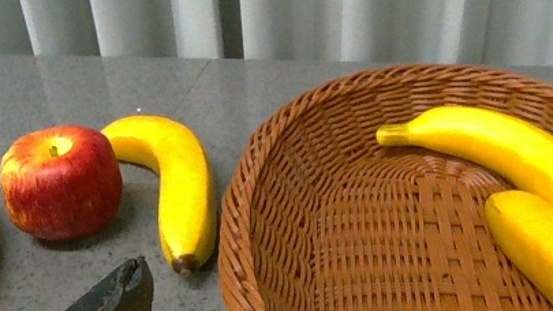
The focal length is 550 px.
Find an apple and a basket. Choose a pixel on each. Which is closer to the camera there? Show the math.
Apple: at (59, 171), depth: about 32.6 cm
Basket: at (378, 307), depth: about 29.0 cm
Depths: 29.0 < 32.6
Closer to the camera: basket
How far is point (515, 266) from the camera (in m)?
0.315
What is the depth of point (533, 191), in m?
0.346
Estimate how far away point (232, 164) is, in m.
0.433
